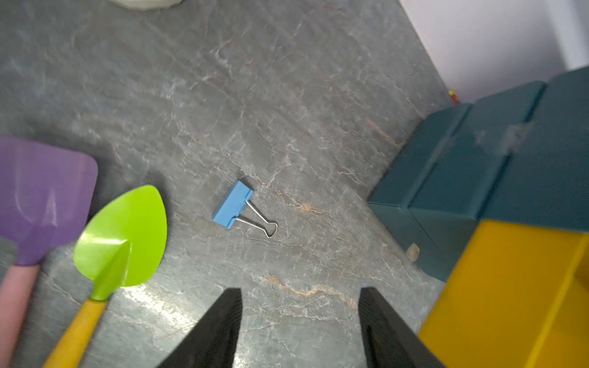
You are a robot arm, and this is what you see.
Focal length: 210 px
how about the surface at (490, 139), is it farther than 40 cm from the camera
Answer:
Nope
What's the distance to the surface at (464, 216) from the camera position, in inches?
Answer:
About 7.8 in
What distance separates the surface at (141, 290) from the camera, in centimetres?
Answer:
About 22.1 cm
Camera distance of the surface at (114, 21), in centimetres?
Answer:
About 21.1 cm
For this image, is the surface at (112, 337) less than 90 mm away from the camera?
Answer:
Nope
